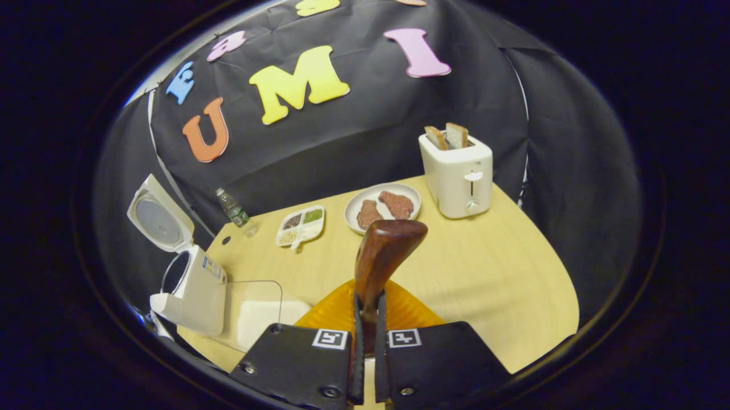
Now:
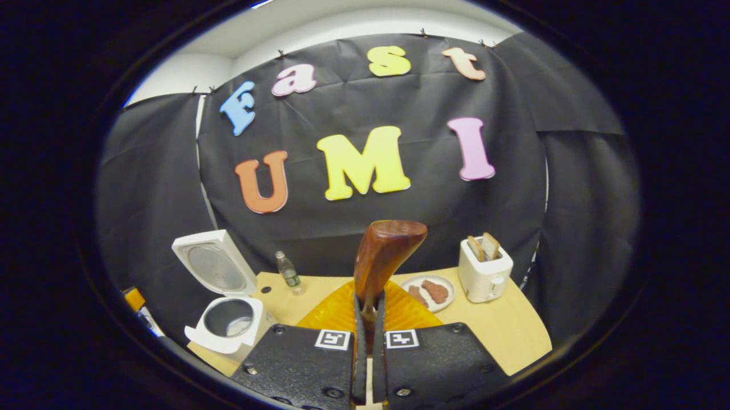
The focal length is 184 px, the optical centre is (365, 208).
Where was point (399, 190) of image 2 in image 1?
[338, 96]
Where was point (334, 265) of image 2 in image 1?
[284, 192]
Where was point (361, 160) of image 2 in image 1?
[293, 79]
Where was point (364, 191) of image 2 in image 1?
[300, 106]
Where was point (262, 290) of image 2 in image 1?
[222, 242]
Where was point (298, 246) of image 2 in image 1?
[248, 182]
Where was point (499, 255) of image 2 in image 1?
[470, 144]
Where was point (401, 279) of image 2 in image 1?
[352, 195]
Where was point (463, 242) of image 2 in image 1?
[421, 137]
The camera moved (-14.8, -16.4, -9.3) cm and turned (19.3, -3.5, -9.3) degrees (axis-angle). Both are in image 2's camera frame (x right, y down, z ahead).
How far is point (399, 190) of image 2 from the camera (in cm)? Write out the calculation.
Same point in image 1: (338, 96)
Lens distortion: too large to triangulate
Depth ≈ 75.3 cm
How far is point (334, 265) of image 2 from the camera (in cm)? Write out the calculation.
Same point in image 1: (284, 192)
Lens distortion: too large to triangulate
Depth ≈ 83.8 cm
